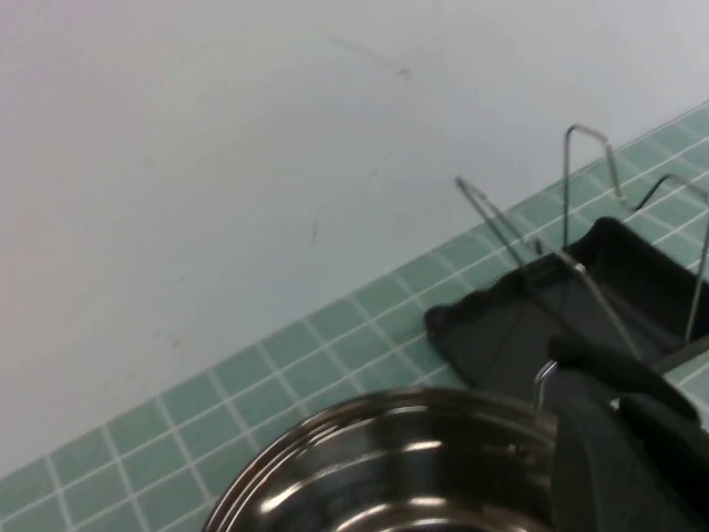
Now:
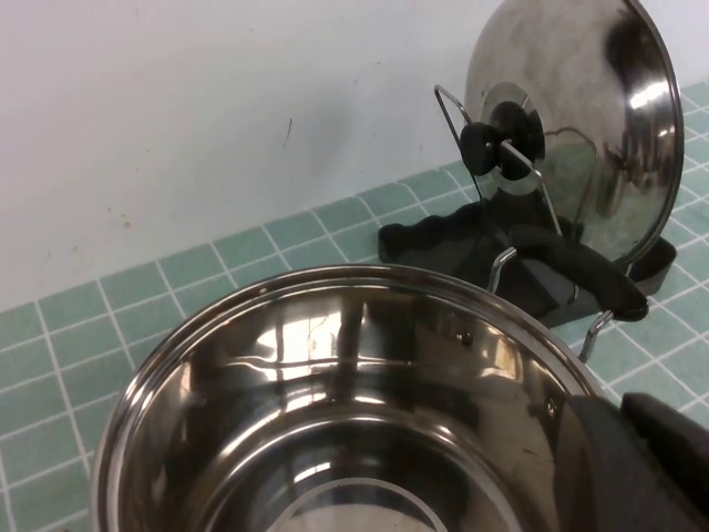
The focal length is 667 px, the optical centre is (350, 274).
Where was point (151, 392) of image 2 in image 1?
out of view
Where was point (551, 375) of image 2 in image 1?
hidden
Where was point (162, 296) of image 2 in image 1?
[219, 405]
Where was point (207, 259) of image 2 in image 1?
[257, 361]
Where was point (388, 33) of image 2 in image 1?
[403, 125]
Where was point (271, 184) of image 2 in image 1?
[310, 279]
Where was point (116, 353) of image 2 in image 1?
[184, 471]
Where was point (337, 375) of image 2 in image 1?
[396, 491]
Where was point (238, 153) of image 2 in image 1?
[275, 259]
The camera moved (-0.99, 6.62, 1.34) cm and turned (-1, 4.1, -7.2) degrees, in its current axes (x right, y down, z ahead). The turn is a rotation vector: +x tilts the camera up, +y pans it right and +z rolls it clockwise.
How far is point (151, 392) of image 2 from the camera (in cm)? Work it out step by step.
Same point in image 1: out of view, so can't triangulate
Depth ≈ 32.1 cm
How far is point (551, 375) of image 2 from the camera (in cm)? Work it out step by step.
Same point in image 1: hidden, so can't triangulate
Depth ≈ 33.7 cm
